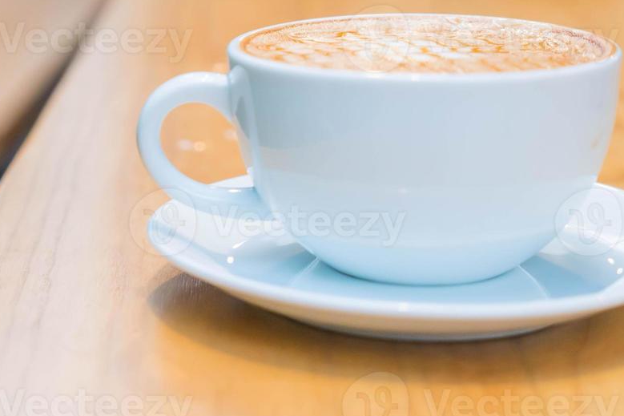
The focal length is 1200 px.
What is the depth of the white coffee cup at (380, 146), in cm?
36.7
